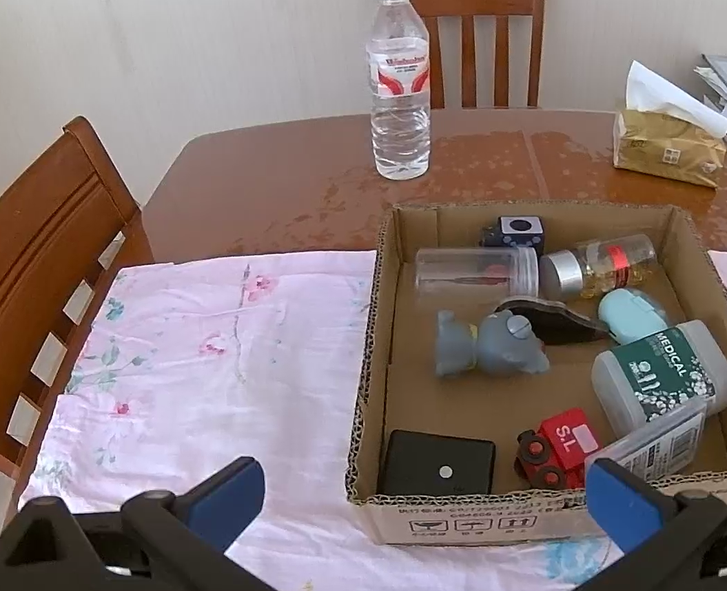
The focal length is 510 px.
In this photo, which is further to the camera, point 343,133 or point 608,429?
point 343,133

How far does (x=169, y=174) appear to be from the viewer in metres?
0.668

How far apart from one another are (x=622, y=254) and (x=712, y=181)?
267 mm

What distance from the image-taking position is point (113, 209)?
0.601 metres

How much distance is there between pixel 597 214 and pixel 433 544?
0.947ft

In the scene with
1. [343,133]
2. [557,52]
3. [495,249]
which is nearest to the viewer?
[495,249]

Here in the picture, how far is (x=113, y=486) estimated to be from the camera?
34.2 centimetres

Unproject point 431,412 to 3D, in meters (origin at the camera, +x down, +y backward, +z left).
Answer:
(0.079, -0.340, -0.046)

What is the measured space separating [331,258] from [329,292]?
42 millimetres

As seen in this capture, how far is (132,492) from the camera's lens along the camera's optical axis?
1.105ft

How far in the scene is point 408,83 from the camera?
484mm

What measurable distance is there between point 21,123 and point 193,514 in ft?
6.012

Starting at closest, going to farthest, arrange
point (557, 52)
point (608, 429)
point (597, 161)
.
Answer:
point (608, 429) → point (597, 161) → point (557, 52)

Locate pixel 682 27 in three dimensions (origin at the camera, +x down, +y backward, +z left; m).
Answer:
(-0.752, -1.049, -0.822)

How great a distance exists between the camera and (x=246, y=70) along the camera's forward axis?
4.210 ft

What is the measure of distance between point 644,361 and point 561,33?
116.1 cm

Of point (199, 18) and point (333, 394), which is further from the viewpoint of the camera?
point (199, 18)

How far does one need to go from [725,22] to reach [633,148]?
101.6cm

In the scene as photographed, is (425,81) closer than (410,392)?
No

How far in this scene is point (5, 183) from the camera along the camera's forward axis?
155.8 centimetres

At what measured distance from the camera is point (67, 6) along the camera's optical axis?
3.675 feet

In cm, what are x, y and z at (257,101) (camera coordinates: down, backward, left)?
(-54.3, -135.1, 30.6)

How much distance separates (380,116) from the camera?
1.707 feet
